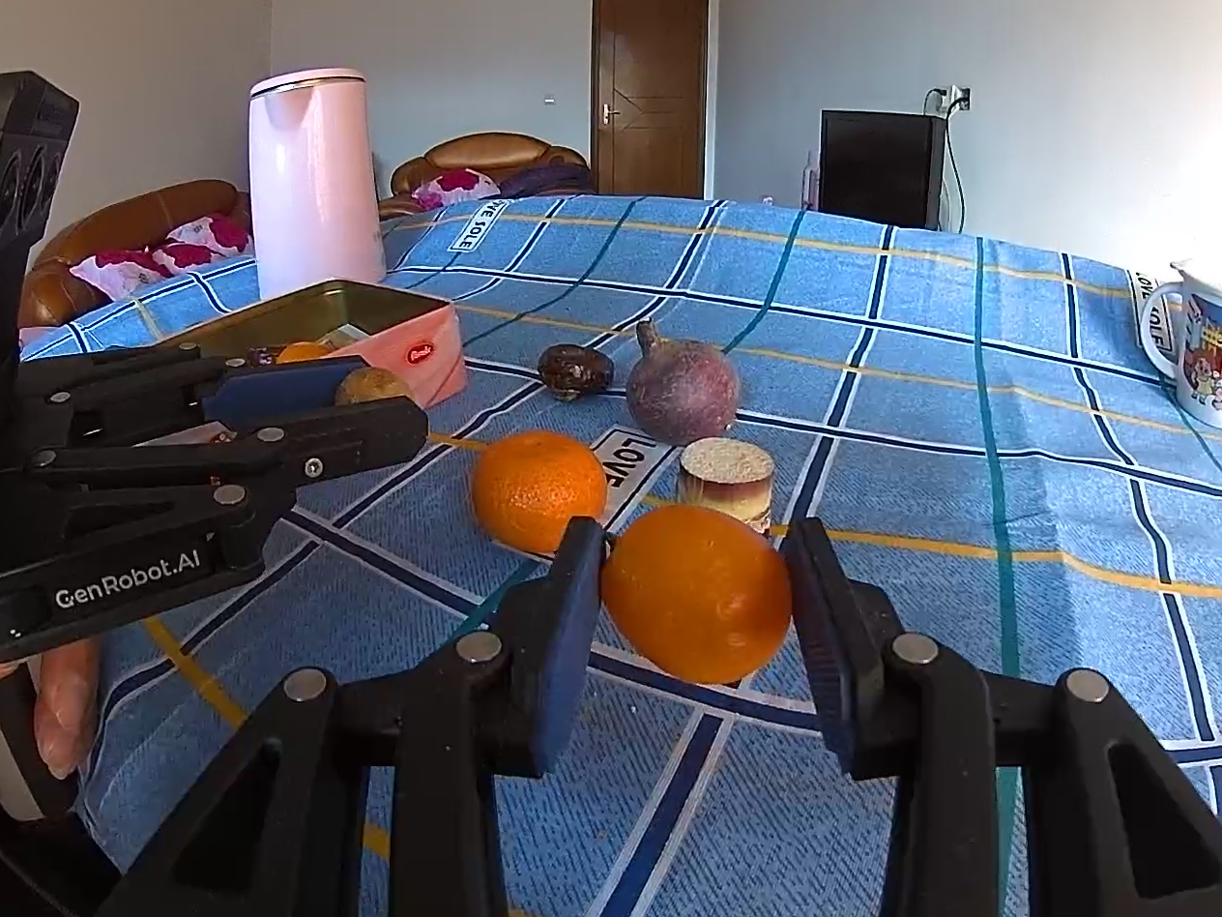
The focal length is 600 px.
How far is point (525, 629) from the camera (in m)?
0.079
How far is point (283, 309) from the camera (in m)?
0.324
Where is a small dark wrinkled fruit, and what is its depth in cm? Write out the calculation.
Pixel: (573, 370)
Endpoints: (538, 372), (612, 372)
Apparent size = 612 - 538 = 74 px
Actual size ~ 3.8 cm
Depth = focal length * actual size / apparent size = 600 * 3.8 / 74 = 30.8 cm
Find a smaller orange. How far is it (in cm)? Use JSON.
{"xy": [536, 480], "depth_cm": 18.5}
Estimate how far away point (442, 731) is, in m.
0.056
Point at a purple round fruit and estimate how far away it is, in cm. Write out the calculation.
Pixel: (681, 388)
Endpoints: (630, 376), (737, 395)
Apparent size = sqrt((737 - 630)**2 + (395 - 376)**2) = 109 px
Actual size ~ 4.6 cm
Depth = focal length * actual size / apparent size = 600 * 4.6 / 109 = 25.3 cm
